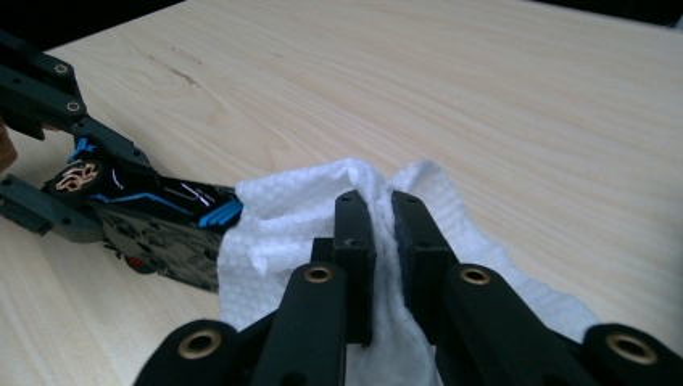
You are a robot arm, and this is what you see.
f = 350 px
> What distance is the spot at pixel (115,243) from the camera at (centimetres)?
16.6 centimetres
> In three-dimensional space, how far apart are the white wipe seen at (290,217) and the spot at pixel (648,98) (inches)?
11.6 inches
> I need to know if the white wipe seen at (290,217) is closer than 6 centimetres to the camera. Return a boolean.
false
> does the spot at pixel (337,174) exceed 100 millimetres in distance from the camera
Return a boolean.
true
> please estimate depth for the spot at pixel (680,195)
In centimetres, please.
19.8 centimetres
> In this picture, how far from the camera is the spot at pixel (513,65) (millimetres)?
302 millimetres
